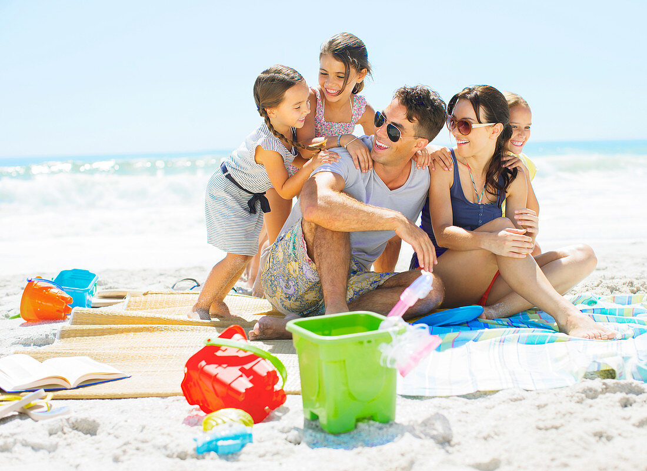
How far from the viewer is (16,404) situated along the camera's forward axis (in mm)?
1961

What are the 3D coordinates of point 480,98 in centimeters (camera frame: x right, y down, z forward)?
(89, -78, 300)

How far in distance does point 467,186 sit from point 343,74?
1118 mm

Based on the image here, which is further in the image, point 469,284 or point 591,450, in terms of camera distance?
point 469,284

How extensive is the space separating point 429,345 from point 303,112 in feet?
6.33

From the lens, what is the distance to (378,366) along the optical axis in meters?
1.72

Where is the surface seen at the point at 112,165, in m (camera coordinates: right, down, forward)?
(-7.33, -2.43, 18.22)

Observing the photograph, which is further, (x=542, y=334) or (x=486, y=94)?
(x=486, y=94)

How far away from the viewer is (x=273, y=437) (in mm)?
1754

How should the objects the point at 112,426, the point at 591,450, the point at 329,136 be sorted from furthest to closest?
1. the point at 329,136
2. the point at 112,426
3. the point at 591,450

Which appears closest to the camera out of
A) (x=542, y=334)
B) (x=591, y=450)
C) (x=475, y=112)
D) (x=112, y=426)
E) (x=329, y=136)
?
(x=591, y=450)

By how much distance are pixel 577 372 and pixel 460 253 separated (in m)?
1.00

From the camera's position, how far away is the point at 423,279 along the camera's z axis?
215 cm

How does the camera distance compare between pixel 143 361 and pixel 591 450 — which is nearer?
pixel 591 450

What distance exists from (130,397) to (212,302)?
4.43 feet

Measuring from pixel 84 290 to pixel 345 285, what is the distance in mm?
2220

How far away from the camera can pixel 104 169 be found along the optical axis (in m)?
17.3

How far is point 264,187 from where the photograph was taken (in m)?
3.56

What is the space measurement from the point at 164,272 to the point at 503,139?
3840 millimetres

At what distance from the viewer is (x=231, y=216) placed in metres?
3.54

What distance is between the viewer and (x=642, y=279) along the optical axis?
413 cm

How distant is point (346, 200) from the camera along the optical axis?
2.77 m

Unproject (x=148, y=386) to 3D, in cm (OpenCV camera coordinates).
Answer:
(-75, 65, 226)
